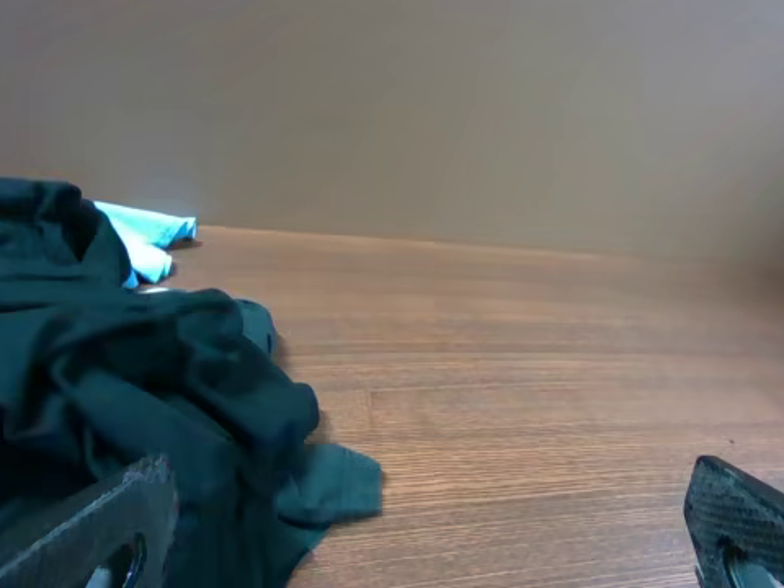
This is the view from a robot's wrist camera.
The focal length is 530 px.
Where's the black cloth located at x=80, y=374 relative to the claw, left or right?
left
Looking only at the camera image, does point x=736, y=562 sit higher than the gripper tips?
no
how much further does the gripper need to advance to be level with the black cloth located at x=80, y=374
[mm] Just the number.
100
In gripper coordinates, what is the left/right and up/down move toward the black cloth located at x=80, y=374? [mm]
138 to the left; 46 down
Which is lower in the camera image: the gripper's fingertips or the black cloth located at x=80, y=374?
the gripper's fingertips
